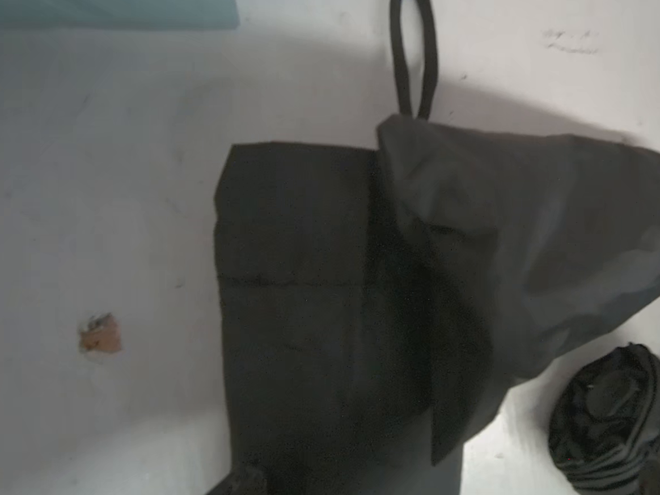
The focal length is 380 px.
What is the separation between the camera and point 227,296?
0.12 m

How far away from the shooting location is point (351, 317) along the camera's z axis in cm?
11.2

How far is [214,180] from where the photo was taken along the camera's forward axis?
0.14 m

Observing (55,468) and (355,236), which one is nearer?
(355,236)

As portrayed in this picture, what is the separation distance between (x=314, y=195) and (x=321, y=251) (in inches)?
0.58

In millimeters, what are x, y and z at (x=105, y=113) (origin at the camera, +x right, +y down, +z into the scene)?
(-61, -36, 130)

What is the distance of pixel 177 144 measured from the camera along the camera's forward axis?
0.13m

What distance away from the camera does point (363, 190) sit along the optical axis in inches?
4.41

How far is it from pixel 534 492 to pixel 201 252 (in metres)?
0.17

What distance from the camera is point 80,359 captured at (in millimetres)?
131

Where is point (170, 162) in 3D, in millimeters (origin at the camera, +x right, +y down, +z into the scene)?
(-46, -24, 133)

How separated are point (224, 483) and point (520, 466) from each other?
0.14m

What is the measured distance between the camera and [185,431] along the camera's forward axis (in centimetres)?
13.6

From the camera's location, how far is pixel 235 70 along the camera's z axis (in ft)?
0.44

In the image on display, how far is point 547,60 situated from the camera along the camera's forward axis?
0.506 ft

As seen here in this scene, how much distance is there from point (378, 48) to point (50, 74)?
96mm

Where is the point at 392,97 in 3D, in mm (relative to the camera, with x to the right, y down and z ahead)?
(25, -53, 144)

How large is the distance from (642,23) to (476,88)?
0.11m

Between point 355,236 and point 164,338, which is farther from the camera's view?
point 164,338

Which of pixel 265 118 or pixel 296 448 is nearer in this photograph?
pixel 296 448

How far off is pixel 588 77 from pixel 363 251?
145 millimetres
